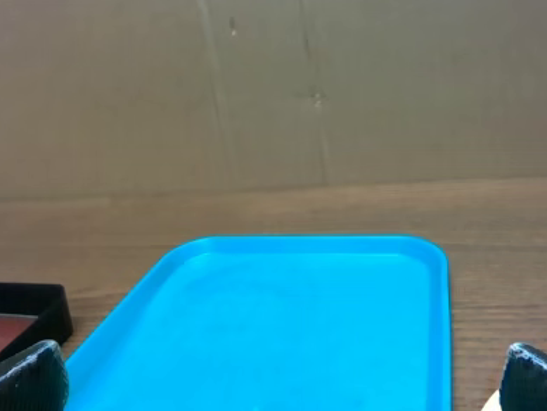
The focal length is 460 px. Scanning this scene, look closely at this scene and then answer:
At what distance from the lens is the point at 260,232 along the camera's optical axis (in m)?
0.56

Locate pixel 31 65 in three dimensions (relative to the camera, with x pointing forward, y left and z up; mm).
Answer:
(736, 390, 226)

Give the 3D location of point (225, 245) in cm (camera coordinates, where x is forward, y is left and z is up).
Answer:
(52.8, 5.5, -4.6)

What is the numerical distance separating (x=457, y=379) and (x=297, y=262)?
207mm

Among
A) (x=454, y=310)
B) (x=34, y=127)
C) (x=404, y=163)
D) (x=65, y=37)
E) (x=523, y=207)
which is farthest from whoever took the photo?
(x=34, y=127)

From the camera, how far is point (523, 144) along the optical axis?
54.3 centimetres

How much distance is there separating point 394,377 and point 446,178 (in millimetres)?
344

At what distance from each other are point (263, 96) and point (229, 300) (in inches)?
12.06

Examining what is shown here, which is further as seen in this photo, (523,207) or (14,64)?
(14,64)

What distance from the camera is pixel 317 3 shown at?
0.56 meters

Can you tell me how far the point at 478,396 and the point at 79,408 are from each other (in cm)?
29.0

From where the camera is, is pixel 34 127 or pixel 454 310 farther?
pixel 34 127

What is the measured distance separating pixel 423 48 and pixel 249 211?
0.984ft

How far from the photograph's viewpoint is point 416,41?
21.07 inches

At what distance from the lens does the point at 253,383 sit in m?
0.34

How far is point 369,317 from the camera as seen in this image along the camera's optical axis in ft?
1.25

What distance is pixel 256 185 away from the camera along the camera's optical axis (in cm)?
69.1

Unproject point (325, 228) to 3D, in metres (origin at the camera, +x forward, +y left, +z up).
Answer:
(0.537, -0.062, -0.027)

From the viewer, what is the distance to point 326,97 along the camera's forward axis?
600 mm

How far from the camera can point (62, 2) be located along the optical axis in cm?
66.9

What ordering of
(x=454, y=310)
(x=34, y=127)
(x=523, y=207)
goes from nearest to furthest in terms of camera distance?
(x=454, y=310), (x=523, y=207), (x=34, y=127)

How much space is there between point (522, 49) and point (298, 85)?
0.27 m

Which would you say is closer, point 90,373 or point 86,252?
point 90,373
